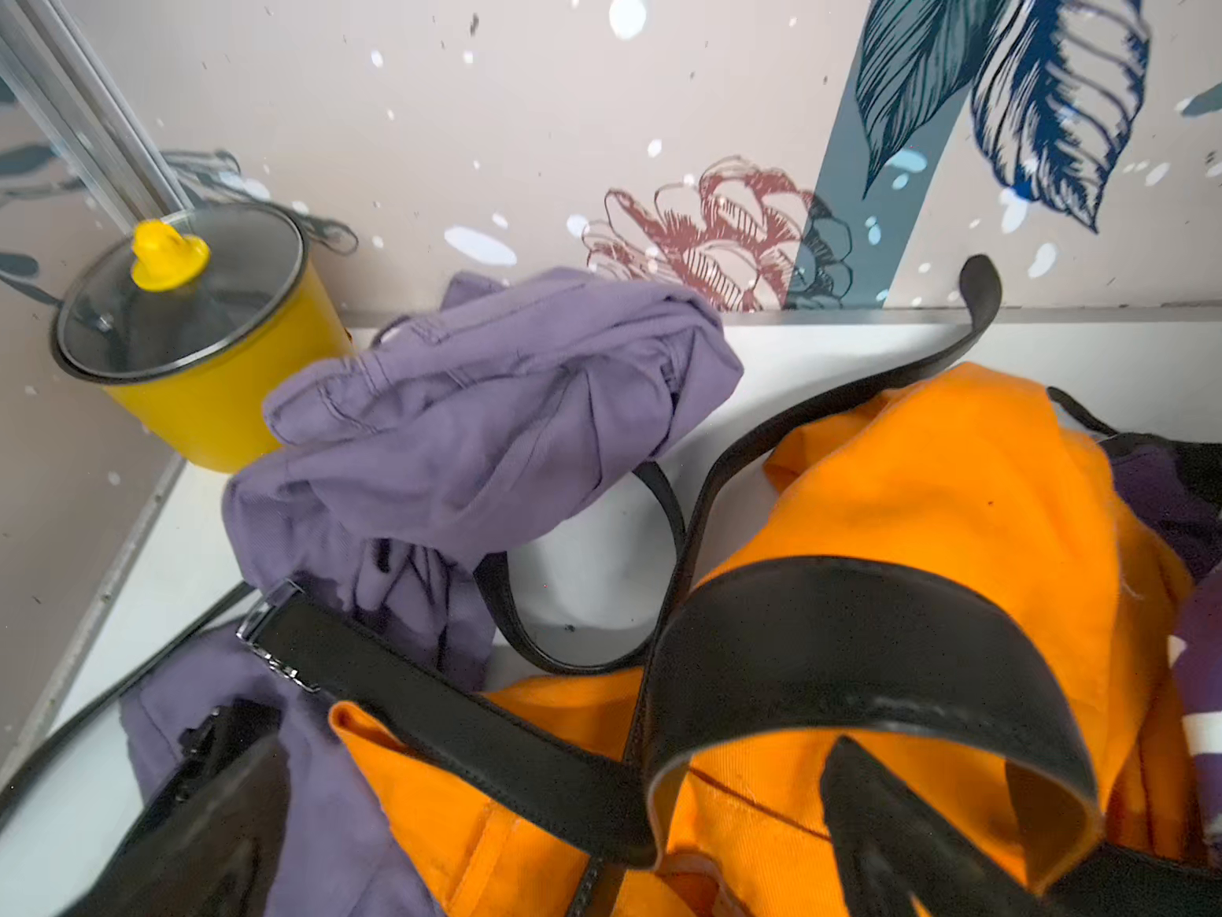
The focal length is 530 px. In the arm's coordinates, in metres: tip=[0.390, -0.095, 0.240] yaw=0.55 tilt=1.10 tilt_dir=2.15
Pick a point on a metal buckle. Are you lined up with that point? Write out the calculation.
Metal buckle: at (263, 608)
Where the gripper would land if it went straight down: (573, 827)
Gap right in the picture ≈ -0.175 m
Gap up in the picture ≈ 0.103 m
Picture right, in the arm's axes = (cos(yaw), sin(yaw)) = (cos(0.55), sin(0.55)) = (0.853, 0.523)
Picture up, in the arm's axes = (-sin(yaw), cos(yaw)) = (-0.523, 0.853)
Move = gap right × picture right + gap up × picture up = -0.175 × (0.853, 0.523) + 0.103 × (-0.523, 0.853) = (-0.203, -0.004) m
New position = tip + move = (0.390, -0.095) + (-0.203, -0.004) = (0.187, -0.099) m
Distance to move = √((-0.203)² + (-0.004)²) = 0.203 m
Lined up (within 0.02 m)? 0.203 ≥ 0.02, so no
